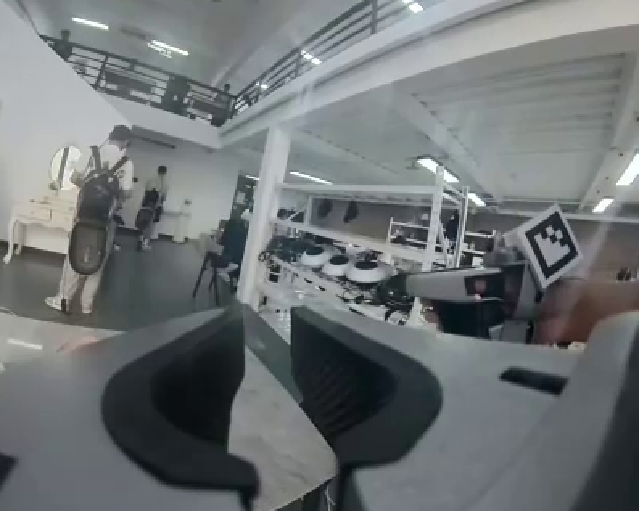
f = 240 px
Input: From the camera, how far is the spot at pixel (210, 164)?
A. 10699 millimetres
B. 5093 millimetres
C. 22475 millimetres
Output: B.
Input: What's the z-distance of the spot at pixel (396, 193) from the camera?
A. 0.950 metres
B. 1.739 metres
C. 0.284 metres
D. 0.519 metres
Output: B.
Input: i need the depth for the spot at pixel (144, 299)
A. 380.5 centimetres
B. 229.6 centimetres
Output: B.
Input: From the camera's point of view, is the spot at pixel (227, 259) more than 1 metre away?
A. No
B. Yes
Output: B.
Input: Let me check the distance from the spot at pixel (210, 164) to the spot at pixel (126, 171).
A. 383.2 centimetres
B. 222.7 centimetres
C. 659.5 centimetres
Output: A.
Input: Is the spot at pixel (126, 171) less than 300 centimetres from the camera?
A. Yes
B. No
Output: A.
